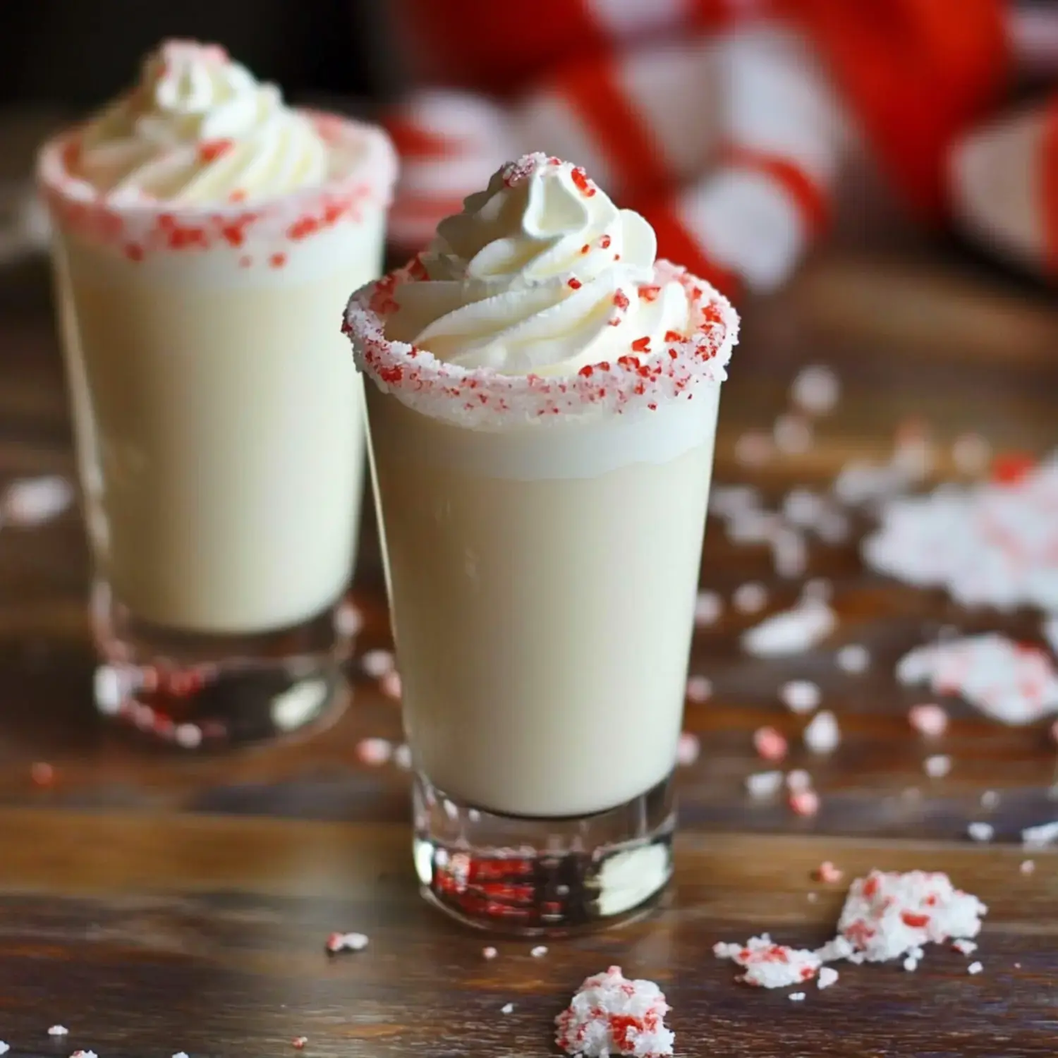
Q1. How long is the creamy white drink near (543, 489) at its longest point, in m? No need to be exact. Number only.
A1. 0.09

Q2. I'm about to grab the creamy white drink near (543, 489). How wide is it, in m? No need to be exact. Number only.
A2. 0.04

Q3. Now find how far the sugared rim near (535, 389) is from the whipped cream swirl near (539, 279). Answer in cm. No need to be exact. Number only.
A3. 2

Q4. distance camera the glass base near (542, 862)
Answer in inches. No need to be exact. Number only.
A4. 14

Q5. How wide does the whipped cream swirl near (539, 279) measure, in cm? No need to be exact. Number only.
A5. 4

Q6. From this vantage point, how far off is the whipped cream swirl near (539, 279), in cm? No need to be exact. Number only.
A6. 32

